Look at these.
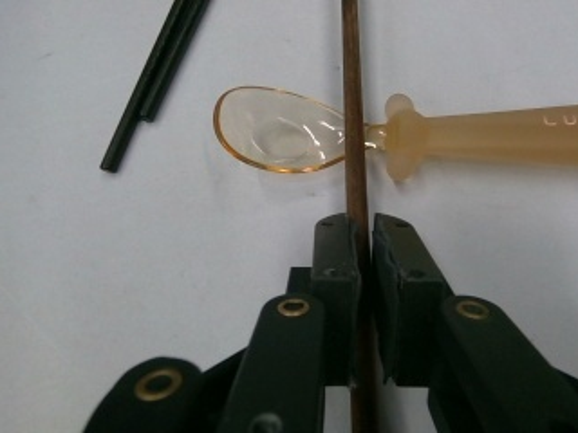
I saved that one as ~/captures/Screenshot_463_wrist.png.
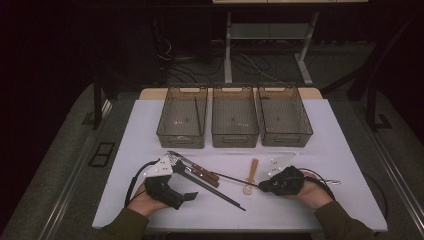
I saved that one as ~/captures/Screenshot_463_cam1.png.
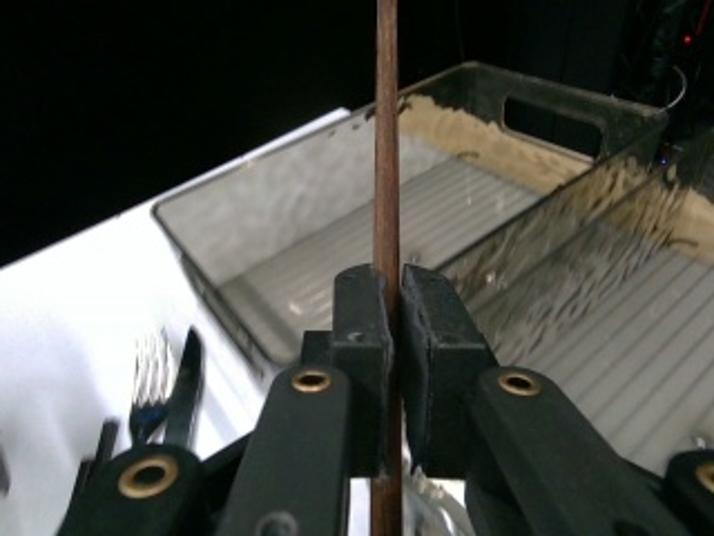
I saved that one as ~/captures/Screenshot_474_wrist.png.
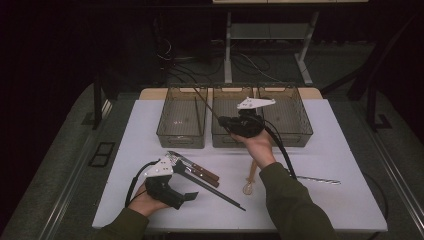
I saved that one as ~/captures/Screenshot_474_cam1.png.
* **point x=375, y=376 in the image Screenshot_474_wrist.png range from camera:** 7 centimeters
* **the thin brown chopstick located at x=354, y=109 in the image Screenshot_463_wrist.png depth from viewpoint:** 12 centimeters
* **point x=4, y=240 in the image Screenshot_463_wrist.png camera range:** 13 centimeters
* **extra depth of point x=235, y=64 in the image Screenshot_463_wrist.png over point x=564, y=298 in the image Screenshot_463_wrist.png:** 4 centimeters
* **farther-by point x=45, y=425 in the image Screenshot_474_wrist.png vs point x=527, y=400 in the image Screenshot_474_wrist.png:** 20 centimeters
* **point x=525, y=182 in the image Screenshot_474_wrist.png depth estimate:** 37 centimeters
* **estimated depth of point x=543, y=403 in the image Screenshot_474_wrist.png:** 6 centimeters
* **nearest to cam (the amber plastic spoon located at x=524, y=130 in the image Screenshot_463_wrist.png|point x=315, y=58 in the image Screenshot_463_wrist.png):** The amber plastic spoon located at x=524, y=130 in the image Screenshot_463_wrist.png
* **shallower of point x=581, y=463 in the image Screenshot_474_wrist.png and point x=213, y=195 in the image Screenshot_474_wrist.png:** Point x=581, y=463 in the image Screenshot_474_wrist.png
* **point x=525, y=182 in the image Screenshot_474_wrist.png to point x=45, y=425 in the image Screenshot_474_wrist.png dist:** 35 centimeters
